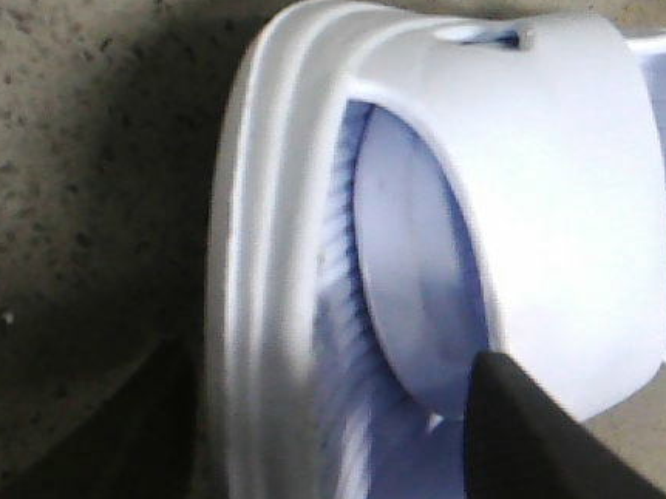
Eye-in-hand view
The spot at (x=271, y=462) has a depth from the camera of 11.0 cm.
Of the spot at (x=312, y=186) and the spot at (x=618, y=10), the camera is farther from the spot at (x=618, y=10).
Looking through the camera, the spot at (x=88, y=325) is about 12.7 cm away.
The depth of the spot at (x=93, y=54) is 12.4 cm.
